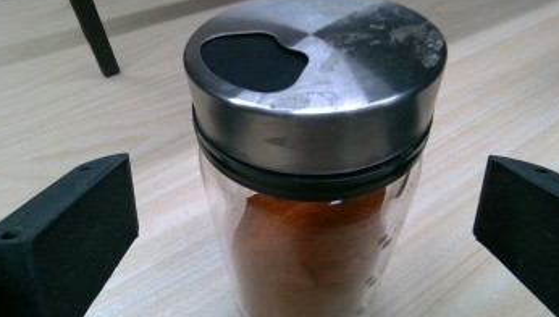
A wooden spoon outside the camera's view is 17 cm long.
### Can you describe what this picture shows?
A clear container with a shiny metal lid and a reddish-brown powder inside stands on a pale wood-grain surface. Two dark gripper fingers reach in from the left and right sides. A thin dark leg or post is visible near the top left.

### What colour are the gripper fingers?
Black

### How far is the point at column 202, row 257 from me, looking through this camera?
0.205 m

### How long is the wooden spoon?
The wooden spoon is 17 cm long.

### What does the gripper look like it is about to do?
It looks like it is about to grasp the container between its fingers.

